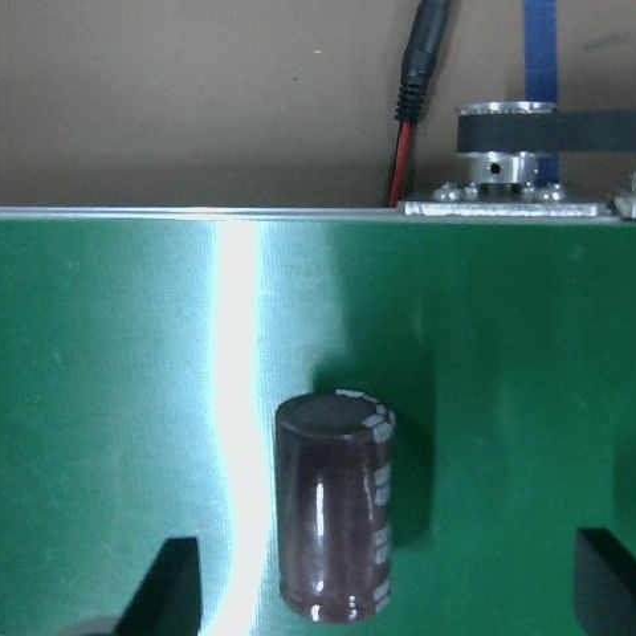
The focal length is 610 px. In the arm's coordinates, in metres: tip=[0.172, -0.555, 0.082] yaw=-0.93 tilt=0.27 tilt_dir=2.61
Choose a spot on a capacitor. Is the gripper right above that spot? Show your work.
Capacitor: at (331, 436)
Spot straight below the gripper: (383, 544)
Offset right in the image ≈ -0.009 m
Offset up in the image ≈ 0.035 m
Image right, in the arm's axes = (cos(yaw), sin(yaw)) = (cos(-0.93), sin(-0.93)) = (0.598, -0.802)
Image up, in the arm's axes = (-sin(yaw), cos(yaw)) = (0.802, 0.598)
Move = offset right × image right + offset up × image up = -0.009 × (0.598, -0.802) + 0.035 × (0.802, 0.598) = (0.023, 0.028) m
Target = tip + move = (0.172, -0.555) + (0.023, 0.028) = (0.195, -0.527) m
Distance to move = √(0.023² + 0.028²) = 0.036 m
Lined up (within 0.02 m)? 0.036 ≥ 0.02, so no
